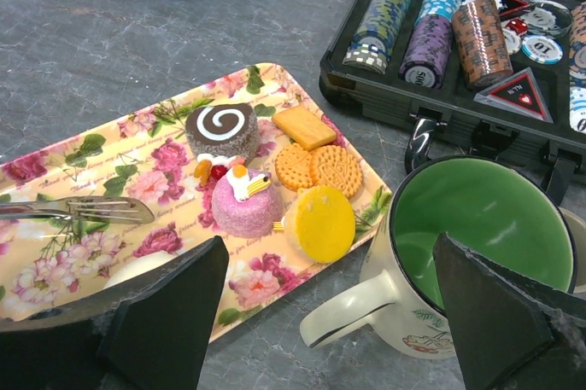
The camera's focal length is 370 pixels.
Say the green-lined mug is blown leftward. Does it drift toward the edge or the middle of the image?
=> The middle.
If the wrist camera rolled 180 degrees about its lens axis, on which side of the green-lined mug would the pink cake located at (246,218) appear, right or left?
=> Right.
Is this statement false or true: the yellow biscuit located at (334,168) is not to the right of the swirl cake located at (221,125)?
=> False.
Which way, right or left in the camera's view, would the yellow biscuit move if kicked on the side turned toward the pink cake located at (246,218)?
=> Right.
